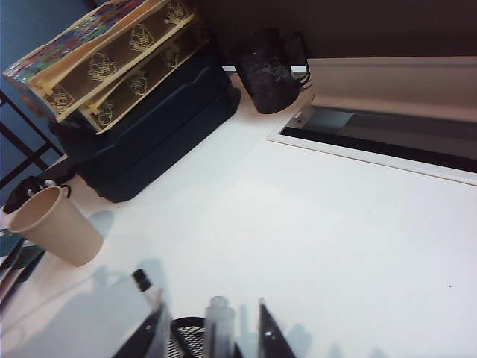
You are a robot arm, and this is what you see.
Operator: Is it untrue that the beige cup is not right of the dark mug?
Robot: No
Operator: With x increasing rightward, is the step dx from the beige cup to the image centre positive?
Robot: Yes
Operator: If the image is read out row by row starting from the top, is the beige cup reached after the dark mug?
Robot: Yes
